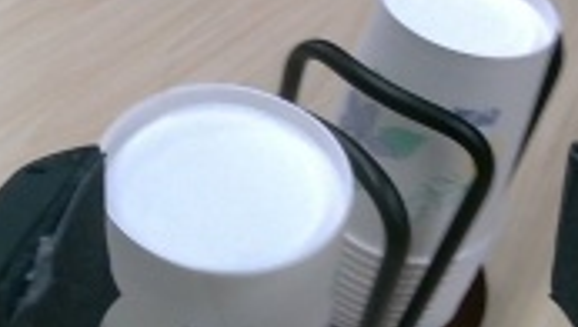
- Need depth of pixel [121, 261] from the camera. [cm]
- 14.0 centimeters
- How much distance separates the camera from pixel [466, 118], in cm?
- 20.7 centimeters
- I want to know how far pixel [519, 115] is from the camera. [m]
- 0.216 meters
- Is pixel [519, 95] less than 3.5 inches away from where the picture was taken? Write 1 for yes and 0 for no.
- 0
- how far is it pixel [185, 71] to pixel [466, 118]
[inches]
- 8.5 inches
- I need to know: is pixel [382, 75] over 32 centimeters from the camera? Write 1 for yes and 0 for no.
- 0
